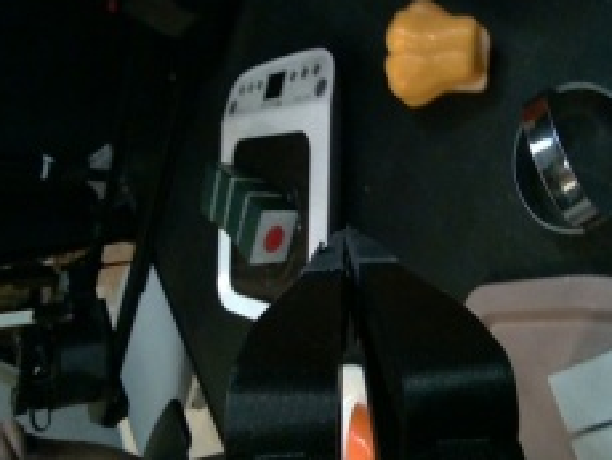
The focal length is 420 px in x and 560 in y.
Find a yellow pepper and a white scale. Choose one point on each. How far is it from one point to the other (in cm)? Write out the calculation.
Yellow pepper: at (435, 51), depth ~ 26.2 cm
White scale: at (272, 110), depth ~ 39.1 cm
Offset across the image ~ 11.9 cm
Depth offset = 39.1 - 26.2 = 12.9 cm
Straight-line distance = sqrt(offset across the image**2 + depth offset**2) = sqrt(11.9**2 + 12.9**2) = 17.6 cm
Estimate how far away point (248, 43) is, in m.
0.48
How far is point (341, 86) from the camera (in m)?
0.37
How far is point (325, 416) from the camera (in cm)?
7.0
